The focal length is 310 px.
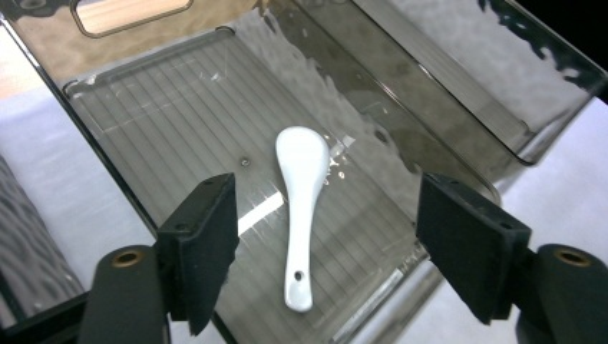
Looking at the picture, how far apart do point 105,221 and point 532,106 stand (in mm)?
377

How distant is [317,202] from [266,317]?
84 mm

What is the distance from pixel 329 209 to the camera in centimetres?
22.8

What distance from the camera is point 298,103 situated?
0.868 ft

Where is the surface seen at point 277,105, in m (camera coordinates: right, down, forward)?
(-0.022, -0.056, 0.260)

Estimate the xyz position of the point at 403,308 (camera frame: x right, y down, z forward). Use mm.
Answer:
(67, 92, 209)

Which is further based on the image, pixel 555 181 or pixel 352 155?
pixel 555 181

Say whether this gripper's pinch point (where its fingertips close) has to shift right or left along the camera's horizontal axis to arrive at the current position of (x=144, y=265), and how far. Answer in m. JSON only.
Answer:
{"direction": "left", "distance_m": 0.042}

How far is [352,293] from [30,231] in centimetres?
18.5

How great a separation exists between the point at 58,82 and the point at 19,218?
112 mm

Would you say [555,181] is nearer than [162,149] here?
No

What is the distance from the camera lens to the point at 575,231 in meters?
0.27

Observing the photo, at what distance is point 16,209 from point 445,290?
0.27 metres

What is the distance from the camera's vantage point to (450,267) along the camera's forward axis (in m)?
0.09

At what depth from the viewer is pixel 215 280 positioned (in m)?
0.08

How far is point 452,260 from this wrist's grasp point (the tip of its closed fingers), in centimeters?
4.6

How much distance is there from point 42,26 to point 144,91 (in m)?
0.07

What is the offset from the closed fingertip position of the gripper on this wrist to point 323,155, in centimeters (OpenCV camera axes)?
(0.4, -2.0, 11.1)

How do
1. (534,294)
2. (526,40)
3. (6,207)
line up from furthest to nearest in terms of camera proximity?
(526,40), (6,207), (534,294)

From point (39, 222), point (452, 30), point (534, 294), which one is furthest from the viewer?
point (452, 30)

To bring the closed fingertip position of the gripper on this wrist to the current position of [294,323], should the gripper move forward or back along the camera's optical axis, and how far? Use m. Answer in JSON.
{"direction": "forward", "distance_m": 0.076}

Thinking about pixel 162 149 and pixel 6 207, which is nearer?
pixel 6 207

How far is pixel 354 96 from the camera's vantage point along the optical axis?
0.21 m

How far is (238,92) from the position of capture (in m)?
0.26

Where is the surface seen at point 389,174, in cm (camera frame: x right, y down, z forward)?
(6.3, 0.1, 23.1)

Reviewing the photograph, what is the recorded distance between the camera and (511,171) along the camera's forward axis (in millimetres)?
198

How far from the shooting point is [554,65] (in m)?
0.28
